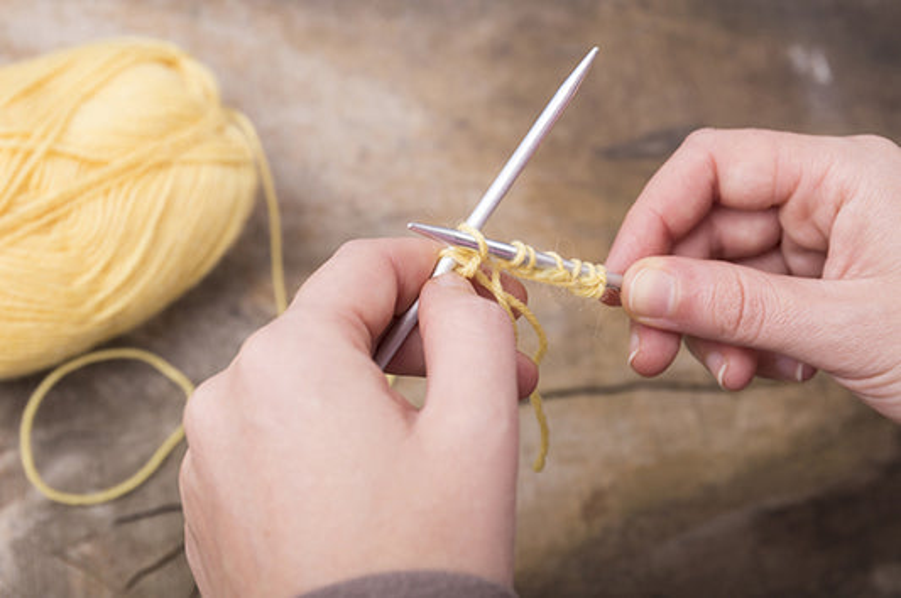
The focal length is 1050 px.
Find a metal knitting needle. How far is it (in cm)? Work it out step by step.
Location: (492, 196)
Opposite edges: (377, 362), (594, 48)
Size in the image = sqrt((594 - 377)^2 + (362 - 48)^2) = 382 px
Physical size ≈ 10.5 cm
Depth = focal length * physical size / size in the image = 1050 * 10.5 / 382 = 28.9 cm
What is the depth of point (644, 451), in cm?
37.8
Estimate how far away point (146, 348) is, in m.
0.370
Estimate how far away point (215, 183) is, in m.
0.366
